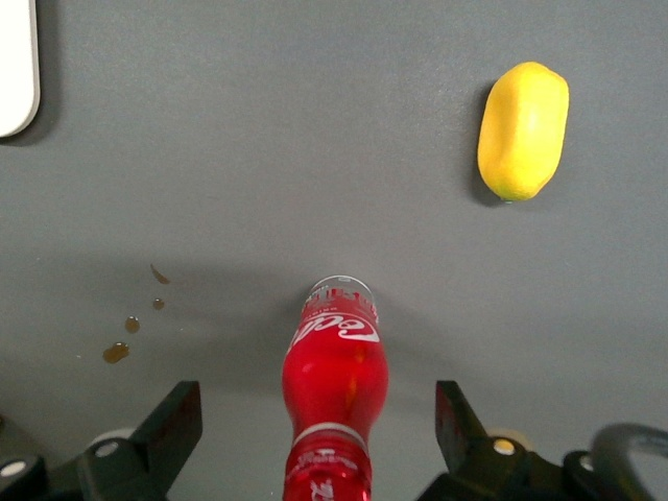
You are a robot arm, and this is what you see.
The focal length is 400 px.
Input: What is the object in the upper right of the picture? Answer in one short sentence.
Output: It is a yellow, oblong object that looks like a fruit.
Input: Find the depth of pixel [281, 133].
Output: 11.0 inches
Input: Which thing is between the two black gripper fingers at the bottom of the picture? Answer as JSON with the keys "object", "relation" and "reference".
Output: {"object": "red bottle", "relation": "between", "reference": "black gripper fingers"}
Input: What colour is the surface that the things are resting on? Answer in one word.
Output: Grey
